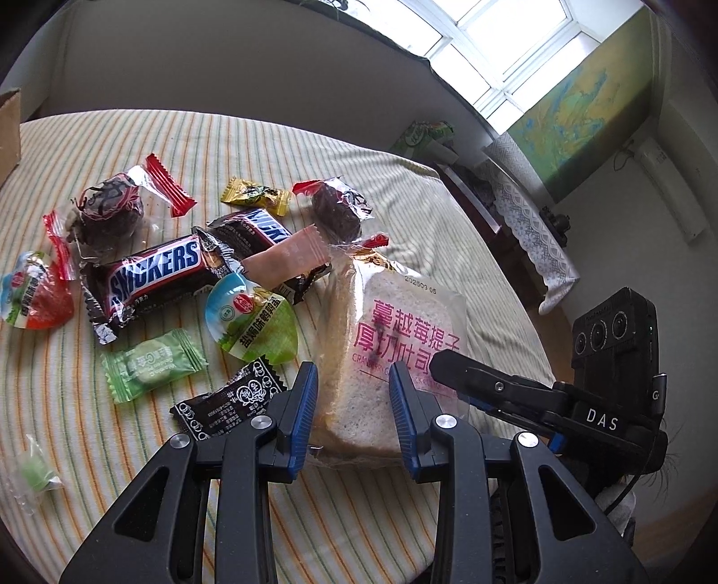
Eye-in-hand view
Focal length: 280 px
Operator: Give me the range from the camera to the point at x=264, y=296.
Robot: 12.9 centimeters
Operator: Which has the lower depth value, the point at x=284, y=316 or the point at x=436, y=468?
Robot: the point at x=436, y=468
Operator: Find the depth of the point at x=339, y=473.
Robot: 11.8 centimeters
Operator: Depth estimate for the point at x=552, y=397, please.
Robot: 9.3 centimeters
